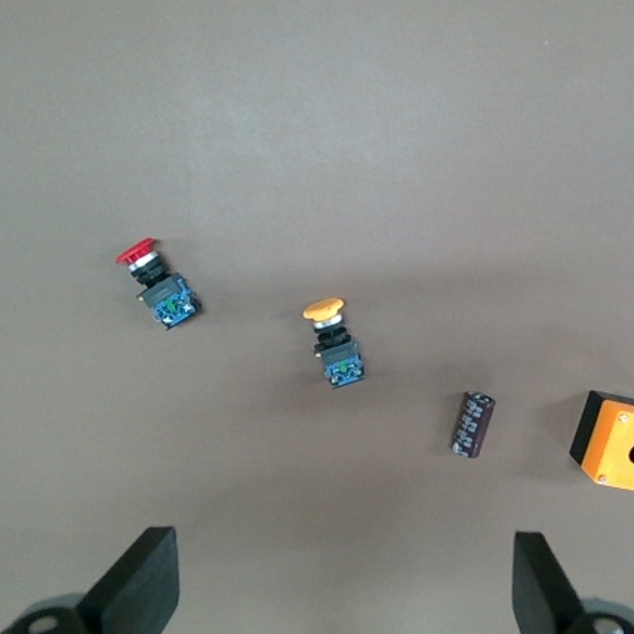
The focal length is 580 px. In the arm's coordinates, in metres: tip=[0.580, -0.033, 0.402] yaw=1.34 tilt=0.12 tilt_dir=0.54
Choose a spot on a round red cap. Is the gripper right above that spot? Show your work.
Round red cap: at (142, 246)
Spot straight below the gripper: (337, 319)
Offset right in the image ≈ -0.170 m
Offset up in the image ≈ 0.070 m
Image right, in the arm's axes = (cos(yaw), sin(yaw)) = (cos(1.34), sin(1.34)) = (0.229, 0.973)
Image up, in the arm's axes = (-sin(yaw), cos(yaw)) = (-0.973, 0.229)
Move = offset right * image right + offset up * image up = -0.170 * (0.229, 0.973) + 0.070 * (-0.973, 0.229) = (-0.107, -0.149) m
Goal = tip + move = (0.580, -0.033) + (-0.107, -0.149) = (0.473, -0.182) m
Length of the move = sqrt((-0.107)^2 + (-0.149)^2) = 0.183 m
Lined up (within 0.02 m)? 0.183 >= 0.02, so no
